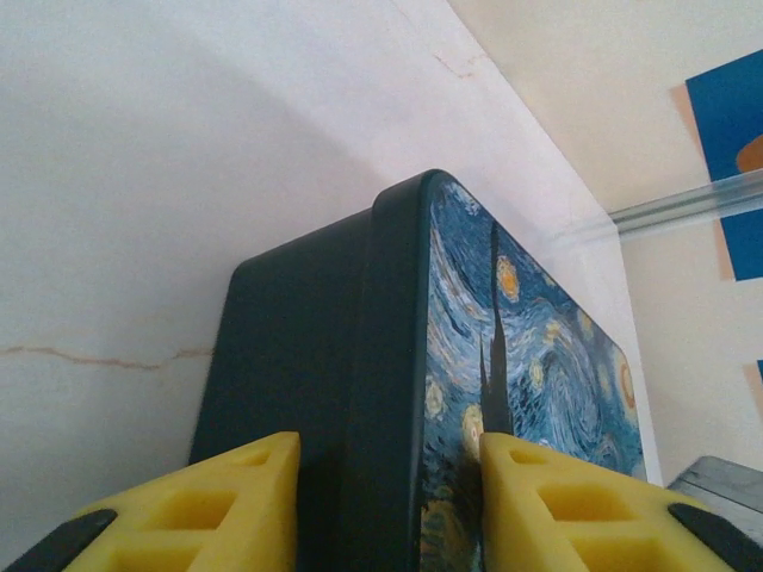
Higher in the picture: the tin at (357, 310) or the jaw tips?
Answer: The tin at (357, 310).
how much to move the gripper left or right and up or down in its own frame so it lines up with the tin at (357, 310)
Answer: Left 0.7 cm, up 2.2 cm.
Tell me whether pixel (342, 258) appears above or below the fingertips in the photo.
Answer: Above.
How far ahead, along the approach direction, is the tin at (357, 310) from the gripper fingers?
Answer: Approximately 2.0 cm.
